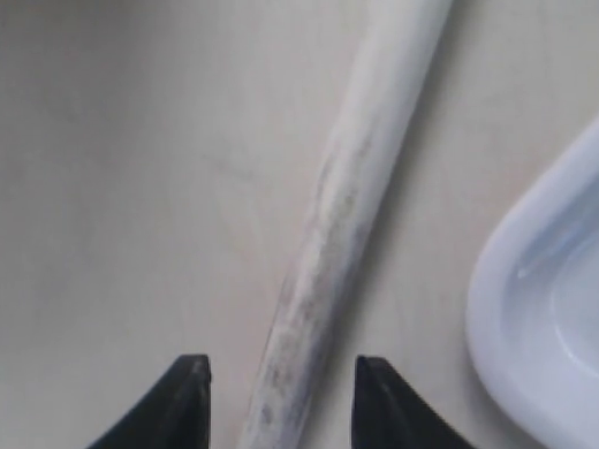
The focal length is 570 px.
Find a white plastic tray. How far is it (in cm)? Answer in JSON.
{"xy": [561, 297], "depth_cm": 12.0}
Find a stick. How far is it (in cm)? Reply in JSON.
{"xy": [396, 50], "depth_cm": 11.9}
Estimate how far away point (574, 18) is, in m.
0.108
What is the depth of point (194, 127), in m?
0.138
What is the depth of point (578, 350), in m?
0.121
